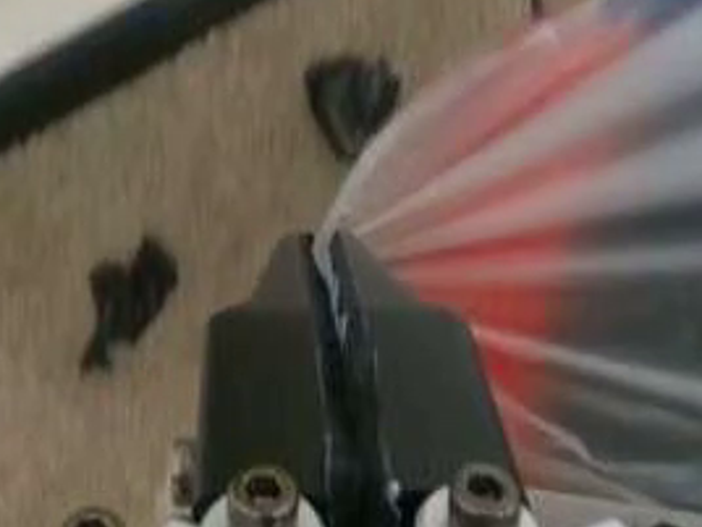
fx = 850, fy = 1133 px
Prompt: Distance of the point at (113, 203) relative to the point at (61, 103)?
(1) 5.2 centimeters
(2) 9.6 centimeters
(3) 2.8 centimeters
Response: (1) 5.2 centimeters

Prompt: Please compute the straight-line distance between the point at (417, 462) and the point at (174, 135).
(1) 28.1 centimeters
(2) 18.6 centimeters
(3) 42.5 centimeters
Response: (3) 42.5 centimeters

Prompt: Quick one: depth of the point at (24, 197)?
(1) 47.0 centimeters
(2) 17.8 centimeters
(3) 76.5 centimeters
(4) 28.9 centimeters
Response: (1) 47.0 centimeters

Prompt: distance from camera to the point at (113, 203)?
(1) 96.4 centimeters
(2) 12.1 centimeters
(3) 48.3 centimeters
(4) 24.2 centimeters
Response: (3) 48.3 centimeters

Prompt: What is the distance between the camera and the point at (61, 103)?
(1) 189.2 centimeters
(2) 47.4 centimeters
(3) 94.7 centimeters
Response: (2) 47.4 centimeters

